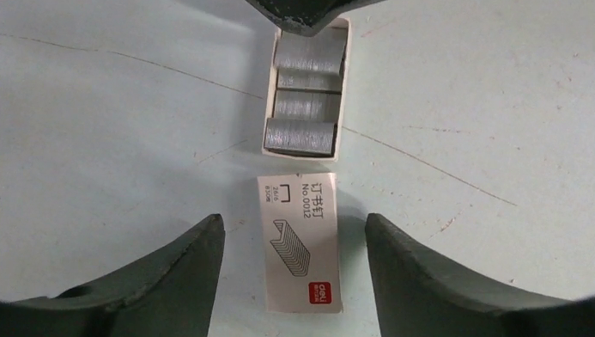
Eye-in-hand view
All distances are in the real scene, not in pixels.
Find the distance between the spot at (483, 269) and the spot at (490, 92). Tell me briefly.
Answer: Approximately 7.0 centimetres.
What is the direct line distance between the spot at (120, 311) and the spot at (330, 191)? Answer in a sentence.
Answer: It comes to 9.0 centimetres.
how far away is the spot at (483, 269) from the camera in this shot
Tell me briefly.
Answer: 14.4 centimetres.
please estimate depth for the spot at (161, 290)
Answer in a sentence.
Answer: Its depth is about 7.9 centimetres.
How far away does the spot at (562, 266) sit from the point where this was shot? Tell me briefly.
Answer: Roughly 13.8 centimetres from the viewpoint.
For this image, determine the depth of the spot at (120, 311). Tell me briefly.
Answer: 6.1 centimetres from the camera.
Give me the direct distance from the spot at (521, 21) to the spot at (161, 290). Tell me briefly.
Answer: About 15.6 centimetres apart.
